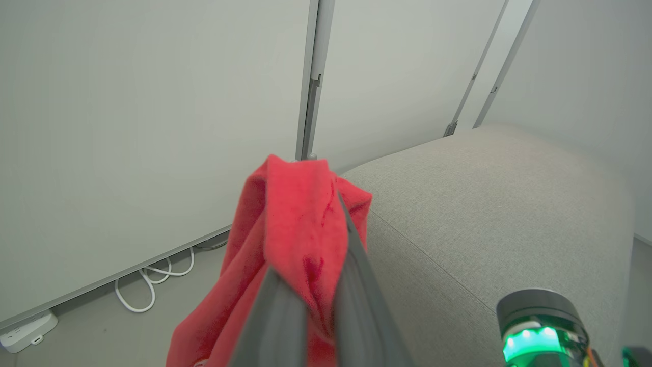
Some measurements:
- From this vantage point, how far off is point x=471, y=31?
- approximately 1.058m
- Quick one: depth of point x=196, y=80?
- approximately 0.491m
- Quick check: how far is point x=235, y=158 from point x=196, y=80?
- approximately 0.212m
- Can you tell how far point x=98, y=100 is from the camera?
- approximately 0.402m
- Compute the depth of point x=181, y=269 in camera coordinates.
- approximately 0.695m
